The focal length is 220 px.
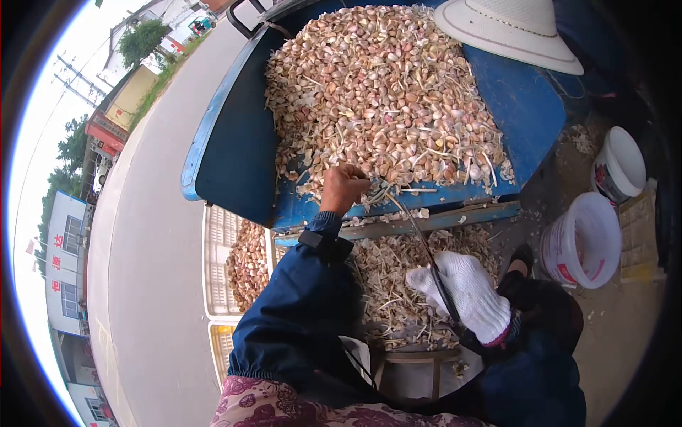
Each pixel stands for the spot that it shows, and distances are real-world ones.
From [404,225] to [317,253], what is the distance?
0.20 metres

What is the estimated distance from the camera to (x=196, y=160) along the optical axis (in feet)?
1.25

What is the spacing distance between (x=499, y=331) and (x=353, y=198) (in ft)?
1.02

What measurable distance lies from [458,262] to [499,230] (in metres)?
0.62

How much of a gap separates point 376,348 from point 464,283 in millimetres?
608

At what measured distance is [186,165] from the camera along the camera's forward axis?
1.327 ft

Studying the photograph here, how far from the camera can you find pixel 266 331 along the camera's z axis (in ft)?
0.77

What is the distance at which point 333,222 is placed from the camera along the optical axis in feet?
1.17

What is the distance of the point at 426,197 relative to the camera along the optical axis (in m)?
0.43

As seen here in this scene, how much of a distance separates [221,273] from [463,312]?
91.3 centimetres

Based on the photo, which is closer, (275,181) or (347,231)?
(347,231)

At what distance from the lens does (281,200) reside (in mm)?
583

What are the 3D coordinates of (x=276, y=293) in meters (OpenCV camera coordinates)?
(-0.095, 0.110, 0.295)

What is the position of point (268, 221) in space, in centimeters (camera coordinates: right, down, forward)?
(-19.8, 1.0, 56.9)

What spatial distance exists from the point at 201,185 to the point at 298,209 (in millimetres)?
249

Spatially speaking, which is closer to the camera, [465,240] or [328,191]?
[328,191]

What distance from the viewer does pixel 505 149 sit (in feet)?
1.23

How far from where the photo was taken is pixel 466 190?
394 millimetres

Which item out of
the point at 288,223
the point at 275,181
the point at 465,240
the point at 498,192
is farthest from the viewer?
the point at 465,240

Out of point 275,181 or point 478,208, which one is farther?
point 275,181

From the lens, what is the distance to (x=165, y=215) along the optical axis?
5.425 ft

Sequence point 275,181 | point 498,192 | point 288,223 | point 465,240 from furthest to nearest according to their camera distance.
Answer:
point 465,240, point 275,181, point 288,223, point 498,192

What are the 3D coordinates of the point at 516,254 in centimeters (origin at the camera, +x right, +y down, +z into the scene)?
(63.8, 13.2, 59.7)
